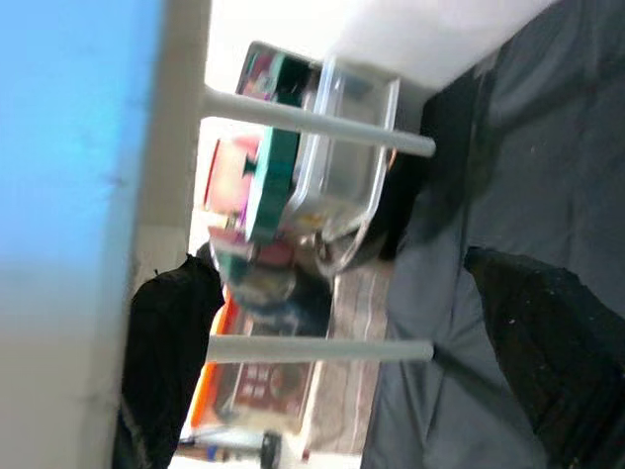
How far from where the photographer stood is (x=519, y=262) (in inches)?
3.41

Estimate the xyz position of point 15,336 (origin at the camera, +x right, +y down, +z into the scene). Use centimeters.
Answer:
(-5.1, 1.8, 7.0)

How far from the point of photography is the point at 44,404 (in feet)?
0.221

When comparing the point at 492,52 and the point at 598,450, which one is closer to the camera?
the point at 598,450

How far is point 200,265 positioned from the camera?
3.92 inches

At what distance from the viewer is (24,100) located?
7.4 centimetres

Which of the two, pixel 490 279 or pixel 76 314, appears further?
pixel 490 279

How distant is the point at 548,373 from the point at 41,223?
0.095 m

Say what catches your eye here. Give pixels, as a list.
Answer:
- clear storage box [341,165]

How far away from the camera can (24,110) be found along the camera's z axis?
0.241ft

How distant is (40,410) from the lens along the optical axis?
6.7cm

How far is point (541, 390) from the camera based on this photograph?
7.3 cm

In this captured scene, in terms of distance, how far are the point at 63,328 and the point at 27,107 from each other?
4.0 centimetres

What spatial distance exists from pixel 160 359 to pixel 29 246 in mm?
31

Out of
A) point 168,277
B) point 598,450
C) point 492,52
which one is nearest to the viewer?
point 598,450

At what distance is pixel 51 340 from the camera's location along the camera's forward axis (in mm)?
70

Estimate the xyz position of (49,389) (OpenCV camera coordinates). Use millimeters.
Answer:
(-44, 26, 68)
